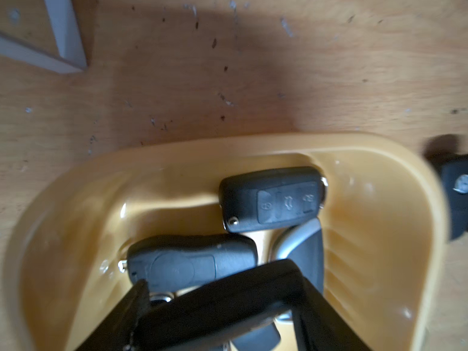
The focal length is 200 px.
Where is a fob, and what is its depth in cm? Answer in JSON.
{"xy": [177, 262], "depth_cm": 12.1}
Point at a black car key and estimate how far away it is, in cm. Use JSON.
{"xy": [276, 198], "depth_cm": 12.0}
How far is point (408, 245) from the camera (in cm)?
9.4
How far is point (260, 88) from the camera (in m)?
0.12
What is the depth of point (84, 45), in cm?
10.5
